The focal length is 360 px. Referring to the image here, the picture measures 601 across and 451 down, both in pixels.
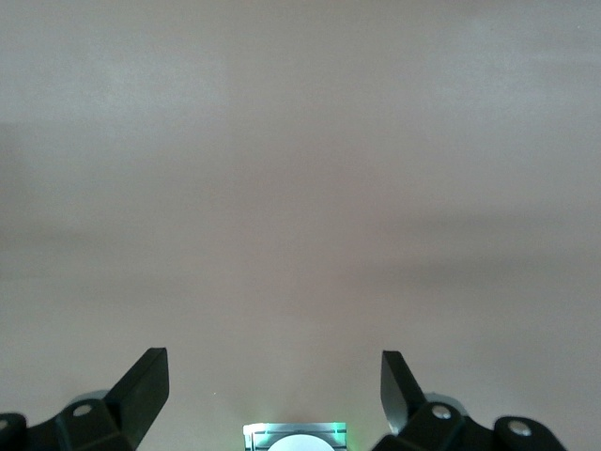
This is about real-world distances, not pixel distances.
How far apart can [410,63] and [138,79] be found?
401 millimetres

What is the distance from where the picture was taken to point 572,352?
0.644 meters

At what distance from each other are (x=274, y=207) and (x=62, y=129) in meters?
0.346

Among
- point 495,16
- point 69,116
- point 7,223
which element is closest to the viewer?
point 495,16

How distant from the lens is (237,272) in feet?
1.997

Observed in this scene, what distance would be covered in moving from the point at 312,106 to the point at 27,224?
0.498 m

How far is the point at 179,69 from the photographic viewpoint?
0.529 metres

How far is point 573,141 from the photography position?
0.552m

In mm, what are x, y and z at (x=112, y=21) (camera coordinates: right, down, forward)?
(-272, -294, 513)

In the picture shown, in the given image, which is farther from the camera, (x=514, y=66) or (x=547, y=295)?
(x=547, y=295)

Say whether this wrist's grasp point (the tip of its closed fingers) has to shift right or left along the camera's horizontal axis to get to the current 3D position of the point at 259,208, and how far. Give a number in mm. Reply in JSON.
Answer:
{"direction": "left", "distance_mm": 58}

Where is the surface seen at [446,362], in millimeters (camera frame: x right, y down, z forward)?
(258, 243, 650)

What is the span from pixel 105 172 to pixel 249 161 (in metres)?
0.228

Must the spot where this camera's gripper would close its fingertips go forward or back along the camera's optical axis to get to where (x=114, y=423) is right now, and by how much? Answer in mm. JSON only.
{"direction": "back", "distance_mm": 55}

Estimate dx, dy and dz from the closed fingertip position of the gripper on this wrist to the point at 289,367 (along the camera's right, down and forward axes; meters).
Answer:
(-0.013, 0.194, 0.490)

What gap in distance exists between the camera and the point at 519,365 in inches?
25.63

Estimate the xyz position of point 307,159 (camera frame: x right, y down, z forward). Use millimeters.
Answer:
(7, -104, 561)

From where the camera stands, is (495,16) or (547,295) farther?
(547,295)

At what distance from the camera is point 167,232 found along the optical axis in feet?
1.941

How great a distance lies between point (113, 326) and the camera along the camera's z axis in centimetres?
63.4

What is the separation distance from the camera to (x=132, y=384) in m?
0.121

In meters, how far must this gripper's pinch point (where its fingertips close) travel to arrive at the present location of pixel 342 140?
0.440

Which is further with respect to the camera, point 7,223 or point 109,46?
point 7,223

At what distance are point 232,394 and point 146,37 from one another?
1.999 ft

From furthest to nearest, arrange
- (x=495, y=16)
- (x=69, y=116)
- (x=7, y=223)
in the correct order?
(x=7, y=223) → (x=69, y=116) → (x=495, y=16)

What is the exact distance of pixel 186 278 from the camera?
61.2cm

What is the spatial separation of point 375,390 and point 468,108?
0.507m
